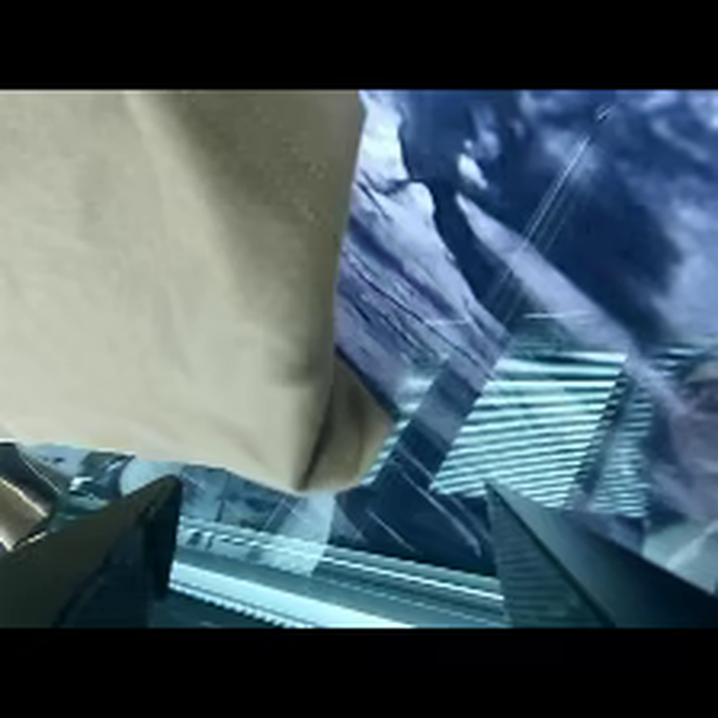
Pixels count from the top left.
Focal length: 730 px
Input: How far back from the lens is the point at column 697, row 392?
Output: Approximately 16.4 cm.
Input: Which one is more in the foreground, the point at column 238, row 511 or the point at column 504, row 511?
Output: The point at column 504, row 511.
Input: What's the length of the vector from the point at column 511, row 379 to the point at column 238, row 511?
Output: Approximately 19.0 cm.
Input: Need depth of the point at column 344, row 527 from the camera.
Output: Approximately 30.5 cm.
